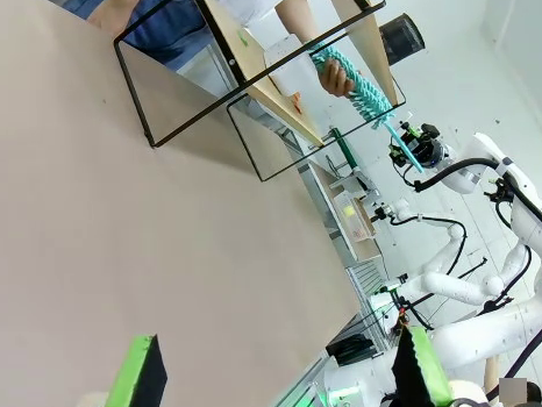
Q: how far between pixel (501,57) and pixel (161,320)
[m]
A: 4.075
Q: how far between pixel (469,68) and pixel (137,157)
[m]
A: 3.870
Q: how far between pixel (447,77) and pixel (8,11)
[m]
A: 3.935
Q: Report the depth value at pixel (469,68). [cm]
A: 355.7
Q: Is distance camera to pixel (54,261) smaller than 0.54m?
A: yes
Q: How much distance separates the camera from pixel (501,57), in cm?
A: 341.0
